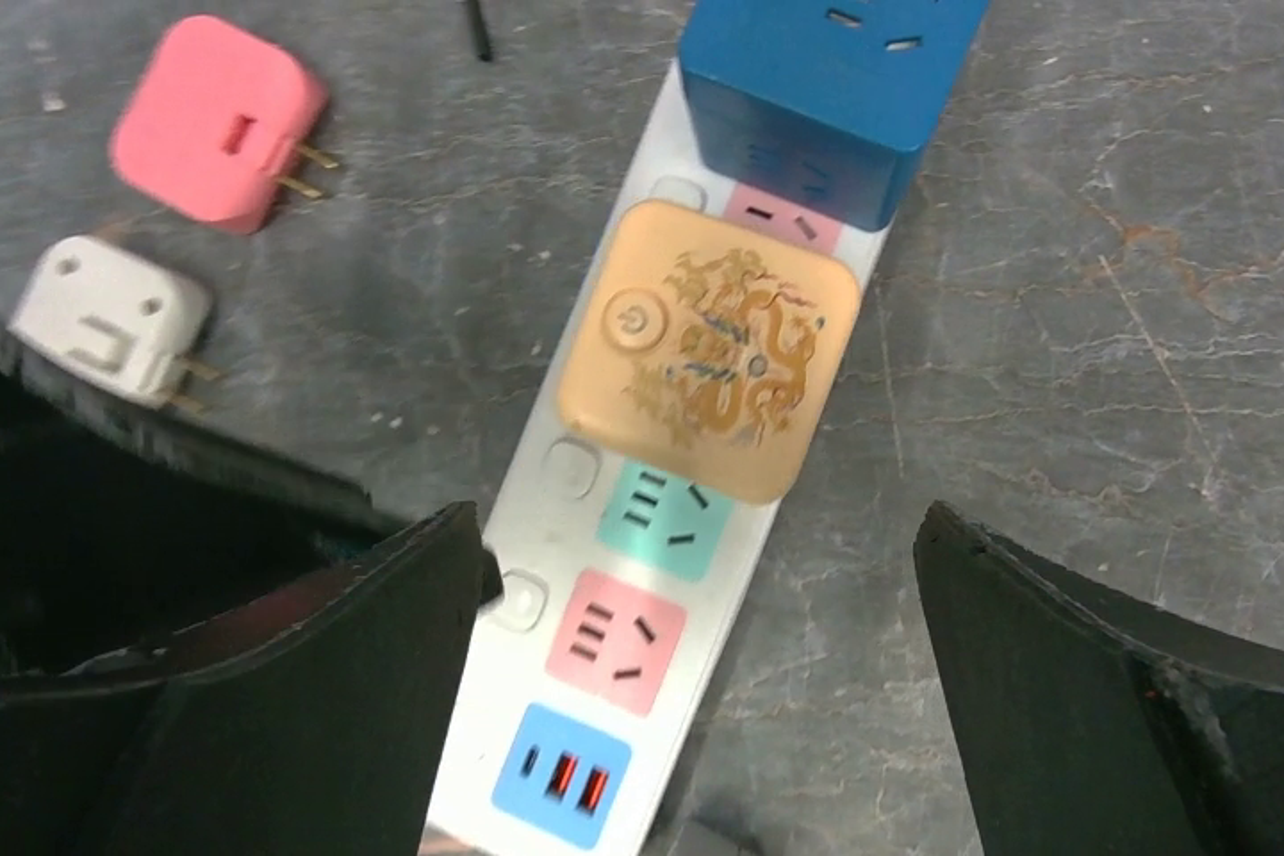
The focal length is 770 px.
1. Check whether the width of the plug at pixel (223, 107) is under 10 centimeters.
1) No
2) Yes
2) Yes
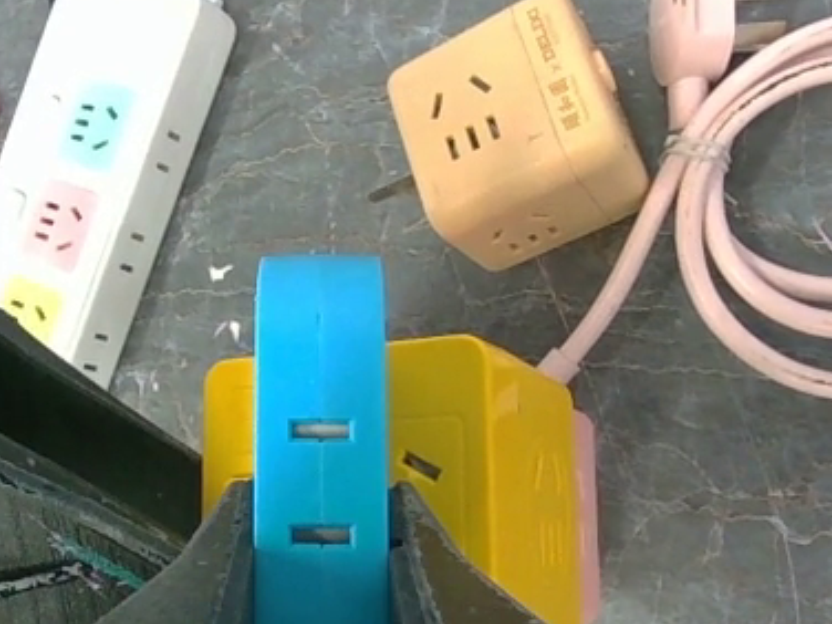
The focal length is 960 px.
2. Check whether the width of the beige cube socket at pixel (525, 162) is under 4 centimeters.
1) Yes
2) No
2) No
